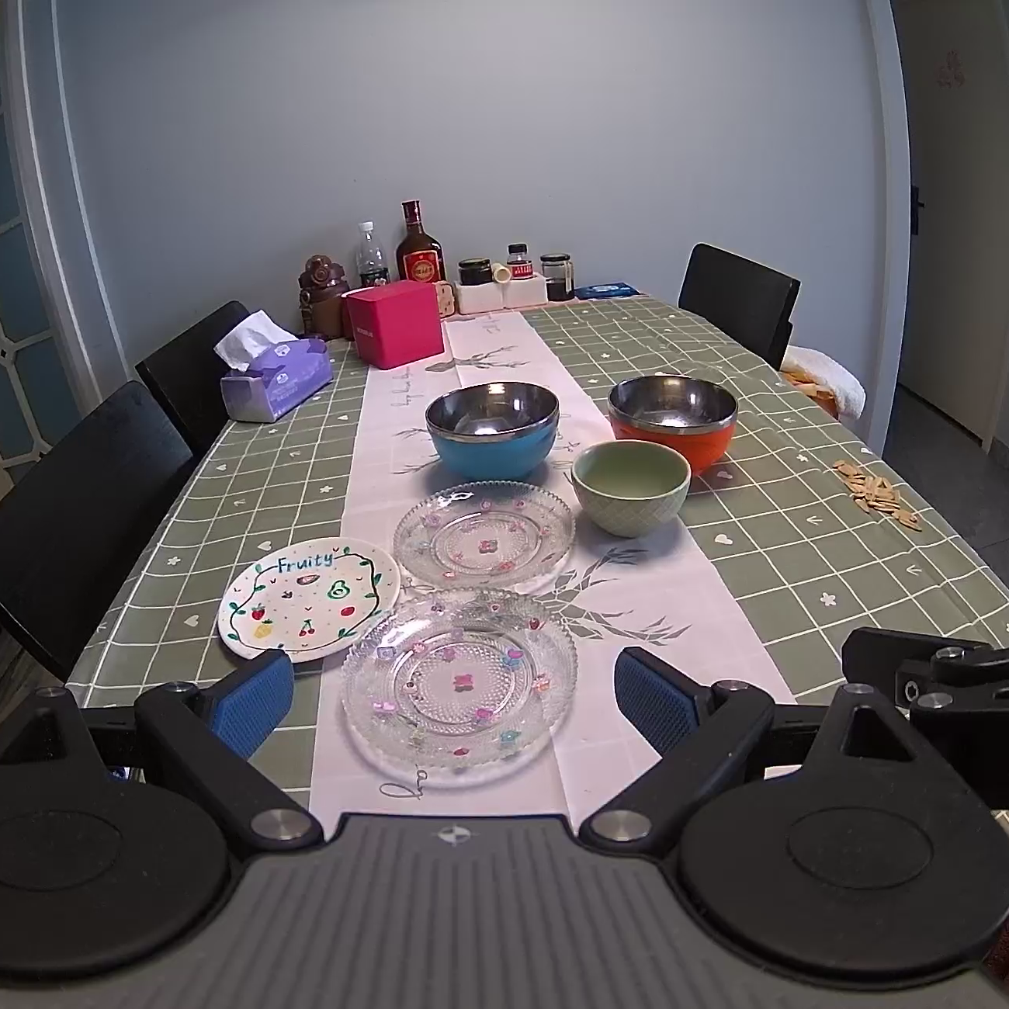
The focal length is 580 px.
What depth would a depth sensor at the camera report for the pink box at (x=396, y=324)?
a. 256 cm
b. 88 cm
c. 150 cm
d. 52 cm

b

What depth would a depth sensor at the camera report for the blue bowl at (x=508, y=443)?
a. 24 cm
b. 51 cm

b

What depth would a depth sensor at the camera report for the tissue box at (x=288, y=372)?
a. 290 cm
b. 152 cm
c. 80 cm

c

What depth would a depth sensor at the camera report for the green bowl at (x=615, y=499)?
a. 26 cm
b. 42 cm

b

For a 9 cm opening, is the blue bowl at (x=508, y=443) narrow enough?
a. No
b. Yes

a

